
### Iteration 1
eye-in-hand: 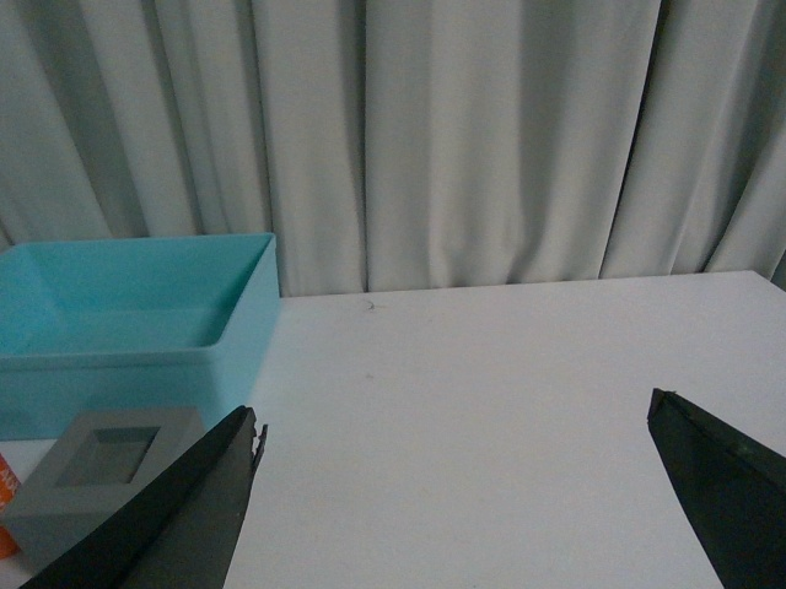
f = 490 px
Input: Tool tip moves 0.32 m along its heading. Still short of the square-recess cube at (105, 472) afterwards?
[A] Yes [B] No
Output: [B]
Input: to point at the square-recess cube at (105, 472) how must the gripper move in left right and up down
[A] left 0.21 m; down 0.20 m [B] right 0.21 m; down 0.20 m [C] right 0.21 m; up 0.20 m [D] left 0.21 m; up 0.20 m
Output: [A]

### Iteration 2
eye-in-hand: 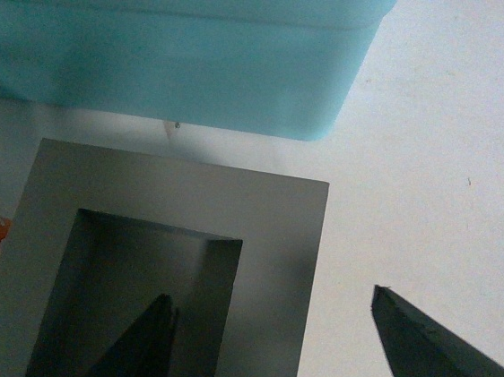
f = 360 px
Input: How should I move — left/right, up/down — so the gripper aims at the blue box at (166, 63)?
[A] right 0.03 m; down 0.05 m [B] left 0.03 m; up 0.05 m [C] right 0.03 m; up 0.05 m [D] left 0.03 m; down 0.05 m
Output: [B]
